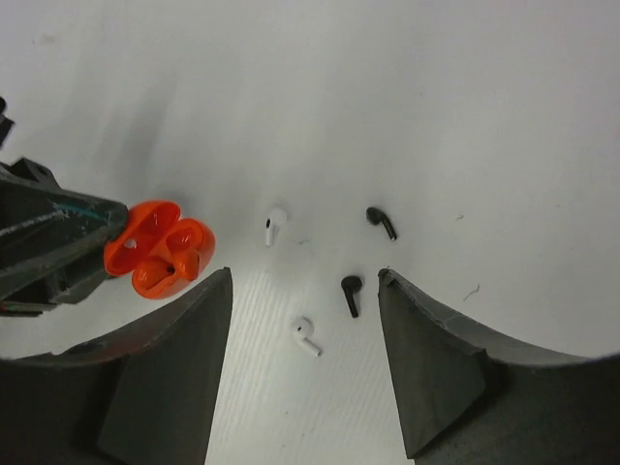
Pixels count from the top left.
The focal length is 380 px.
depth at pixel column 551, row 303: 27.3 cm
farther object (pixel column 391, row 402 | pixel column 131, row 240): pixel column 391, row 402
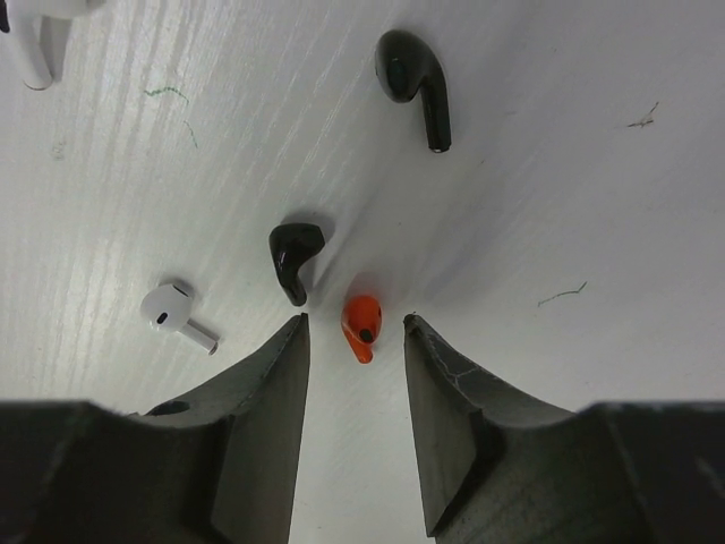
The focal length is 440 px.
depth at pixel column 496, row 366: 17.2 cm
farther object (pixel column 256, row 306 | pixel column 633, row 210): pixel column 256, row 306
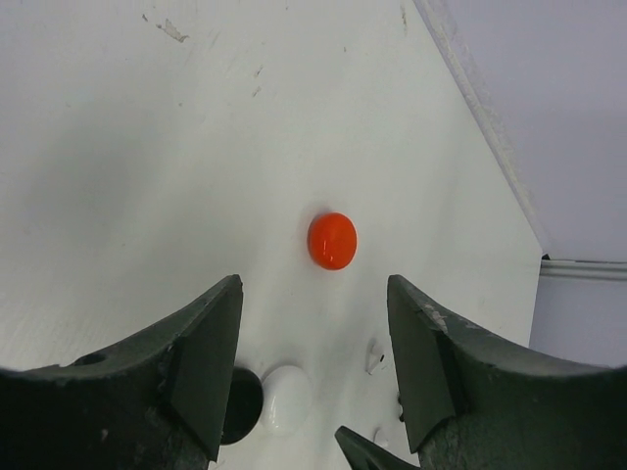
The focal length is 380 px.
depth at pixel column 144, row 271: 22.4 cm
farther object (pixel column 87, row 329 | pixel column 272, row 411): pixel column 272, row 411
